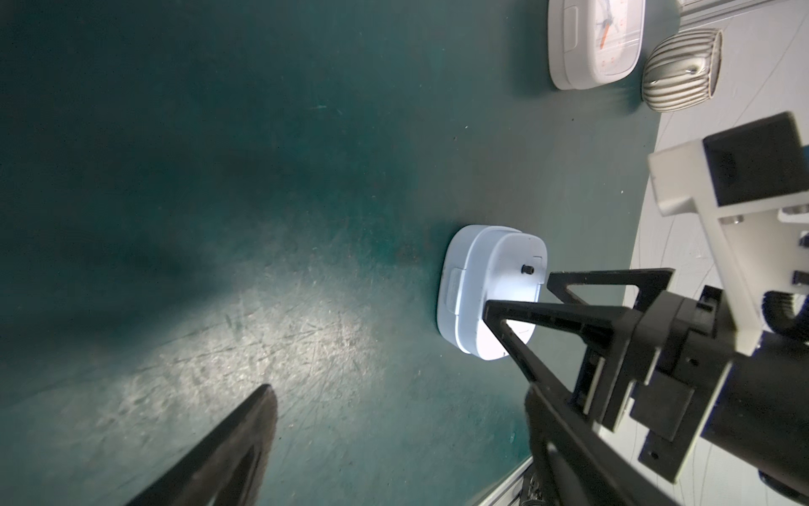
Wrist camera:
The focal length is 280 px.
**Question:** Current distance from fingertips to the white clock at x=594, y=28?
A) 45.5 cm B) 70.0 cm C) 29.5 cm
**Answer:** C

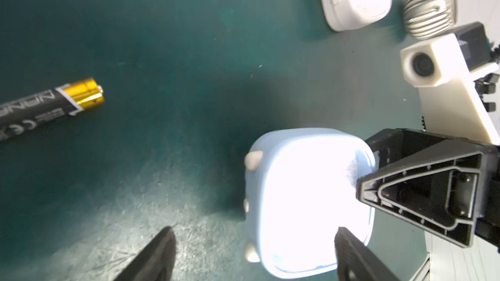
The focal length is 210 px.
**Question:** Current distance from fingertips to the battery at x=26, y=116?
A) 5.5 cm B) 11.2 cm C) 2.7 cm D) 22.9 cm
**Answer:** B

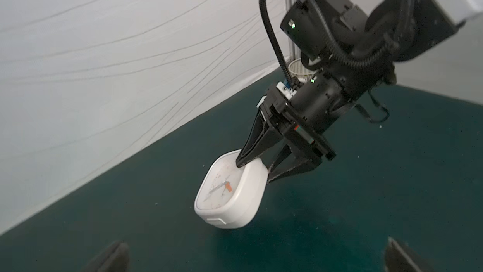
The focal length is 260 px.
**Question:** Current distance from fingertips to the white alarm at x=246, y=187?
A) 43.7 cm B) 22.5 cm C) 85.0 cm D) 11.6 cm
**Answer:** B

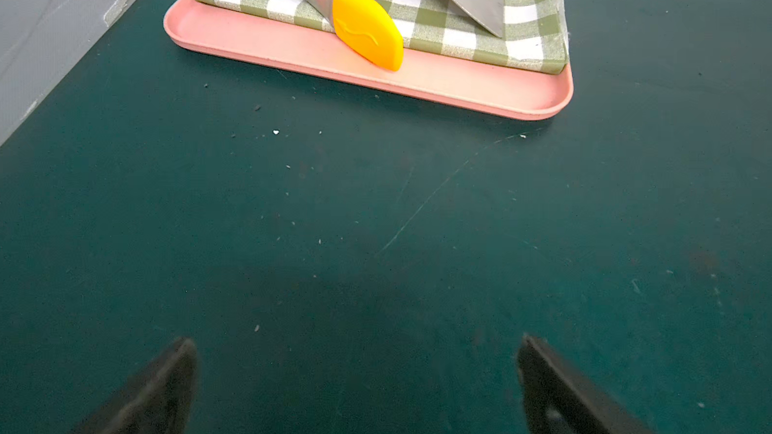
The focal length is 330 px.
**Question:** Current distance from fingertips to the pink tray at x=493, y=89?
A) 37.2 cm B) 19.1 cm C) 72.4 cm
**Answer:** B

